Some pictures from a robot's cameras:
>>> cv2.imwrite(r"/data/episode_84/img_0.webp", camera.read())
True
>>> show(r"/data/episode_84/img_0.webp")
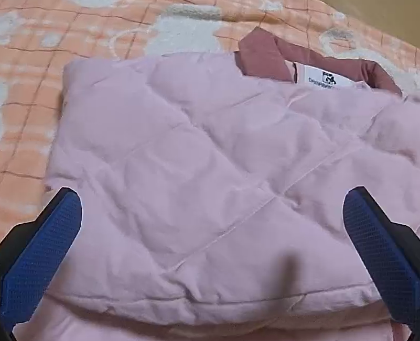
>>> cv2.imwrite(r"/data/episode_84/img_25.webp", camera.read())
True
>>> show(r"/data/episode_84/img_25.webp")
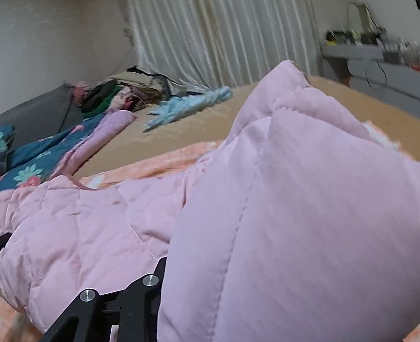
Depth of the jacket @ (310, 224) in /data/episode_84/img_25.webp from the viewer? 1.9 inches
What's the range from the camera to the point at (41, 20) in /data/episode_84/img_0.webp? 12.3 inches
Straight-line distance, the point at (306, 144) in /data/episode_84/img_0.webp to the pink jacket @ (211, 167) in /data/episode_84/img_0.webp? 2.5 inches
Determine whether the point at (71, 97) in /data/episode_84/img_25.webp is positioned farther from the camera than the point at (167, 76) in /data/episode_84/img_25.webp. no
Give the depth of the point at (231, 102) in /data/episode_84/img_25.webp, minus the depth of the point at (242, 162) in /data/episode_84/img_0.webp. 32.8 inches
